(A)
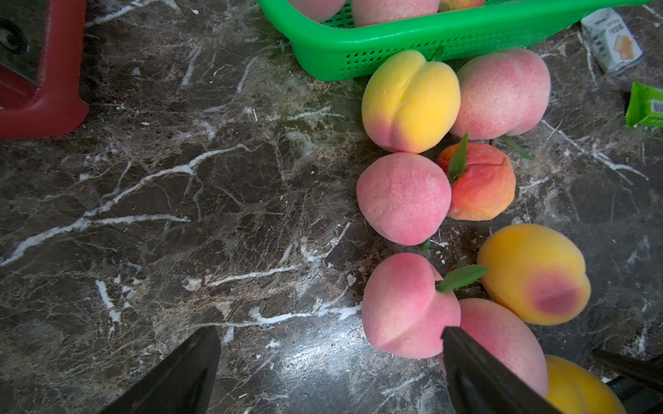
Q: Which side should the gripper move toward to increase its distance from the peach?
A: left
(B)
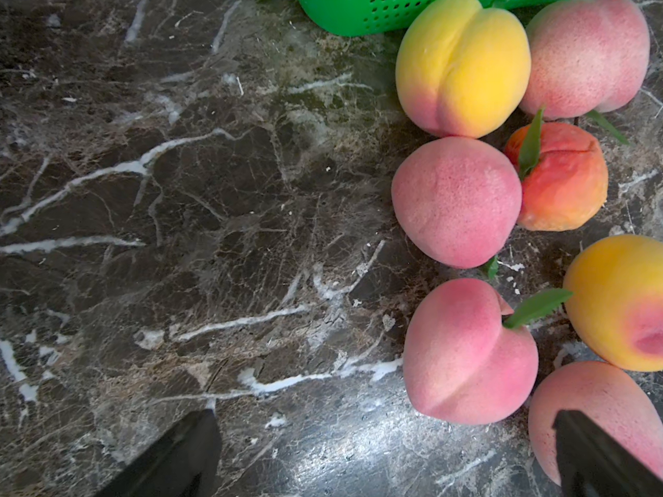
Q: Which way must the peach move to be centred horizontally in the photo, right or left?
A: left
